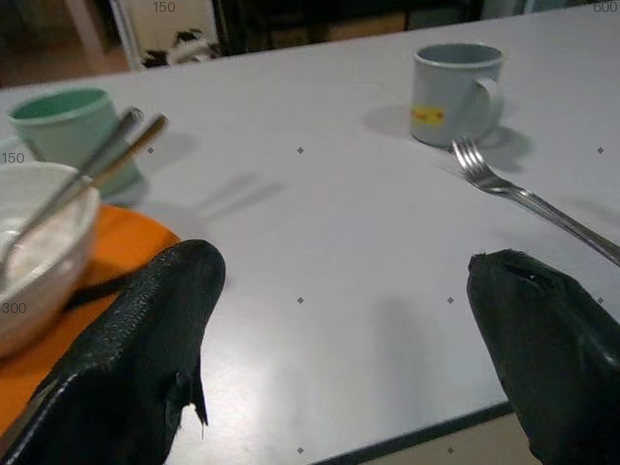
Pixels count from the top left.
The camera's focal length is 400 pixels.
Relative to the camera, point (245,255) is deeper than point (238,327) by 4.7cm.
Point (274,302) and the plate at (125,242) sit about 11.7cm from each other.
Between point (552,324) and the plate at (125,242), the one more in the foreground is point (552,324).
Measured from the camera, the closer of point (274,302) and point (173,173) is point (274,302).
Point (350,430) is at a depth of 17.9cm.
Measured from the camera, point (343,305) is 23.4cm away.
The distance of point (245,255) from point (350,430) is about 13.7cm.
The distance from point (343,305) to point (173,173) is 22.4cm.
